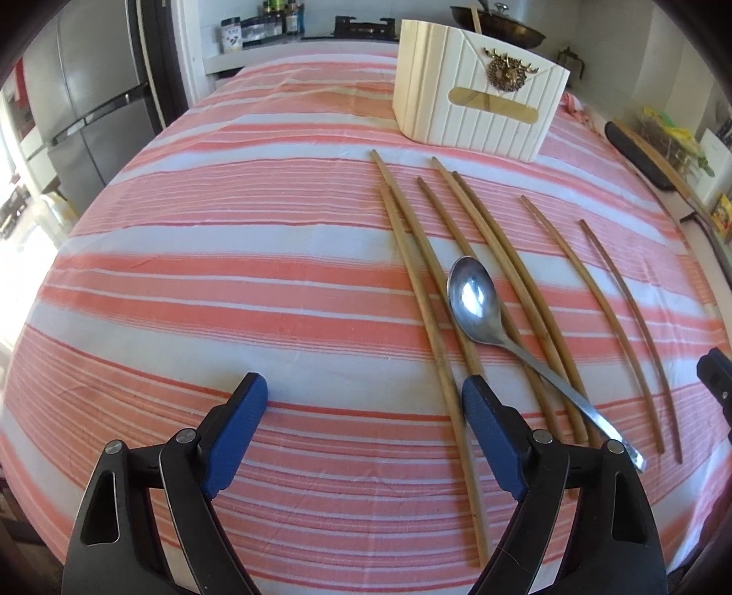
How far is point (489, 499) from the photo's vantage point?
0.090 meters

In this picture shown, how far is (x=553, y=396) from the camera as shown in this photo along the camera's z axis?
115mm

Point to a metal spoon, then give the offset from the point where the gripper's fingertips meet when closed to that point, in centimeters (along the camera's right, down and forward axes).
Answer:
(476, 298), offset (5.1, -3.7, -1.1)

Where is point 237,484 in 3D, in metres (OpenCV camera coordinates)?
(-0.052, 0.074, 0.090)

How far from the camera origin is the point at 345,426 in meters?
0.108

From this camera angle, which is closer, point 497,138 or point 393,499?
point 393,499

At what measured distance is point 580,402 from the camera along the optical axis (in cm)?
10.7

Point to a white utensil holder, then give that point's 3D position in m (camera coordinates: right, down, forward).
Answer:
(476, 96), at (0.100, -0.182, 0.186)

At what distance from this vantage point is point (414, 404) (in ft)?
0.373

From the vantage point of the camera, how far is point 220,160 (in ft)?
0.691

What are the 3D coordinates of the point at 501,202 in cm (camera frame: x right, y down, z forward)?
(10.9, -7.9, 19.4)

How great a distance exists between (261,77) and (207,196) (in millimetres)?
431

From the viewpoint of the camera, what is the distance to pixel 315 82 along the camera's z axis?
0.350 meters

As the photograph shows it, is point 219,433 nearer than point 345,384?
Yes

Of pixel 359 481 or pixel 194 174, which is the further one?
pixel 194 174

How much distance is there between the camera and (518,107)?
188mm

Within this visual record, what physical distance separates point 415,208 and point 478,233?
0.149ft

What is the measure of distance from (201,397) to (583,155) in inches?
20.86

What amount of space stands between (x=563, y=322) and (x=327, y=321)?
137 millimetres
